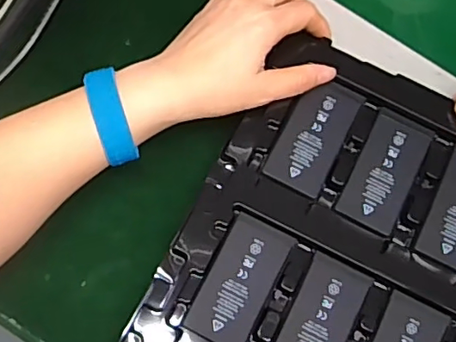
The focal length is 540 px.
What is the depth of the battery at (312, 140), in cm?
38.5
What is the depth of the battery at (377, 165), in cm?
38.4
